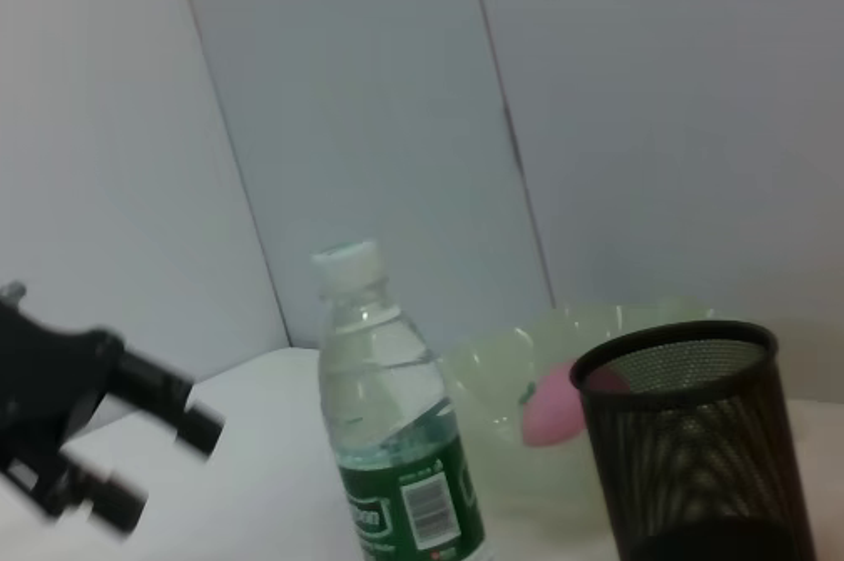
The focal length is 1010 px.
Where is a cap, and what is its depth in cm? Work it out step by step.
Location: (348, 267)
Edges: (322, 277), (380, 257)
Apparent size = √((380 − 322)² + (277 − 257)²) = 61 px
True size ≈ 2.8 cm
Depth = focal length × true size ÷ apparent size = 1010 × 2.8 ÷ 61 = 46.4 cm
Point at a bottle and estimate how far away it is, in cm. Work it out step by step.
Location: (388, 411)
Edges: (334, 451), (455, 419)
Apparent size = √((455 − 334)² + (451 − 419)²) = 125 px
True size ≈ 5.8 cm
Depth = focal length × true size ÷ apparent size = 1010 × 5.8 ÷ 125 = 46.9 cm
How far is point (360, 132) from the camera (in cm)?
85.4
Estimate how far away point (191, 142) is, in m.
1.016
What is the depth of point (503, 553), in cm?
51.7
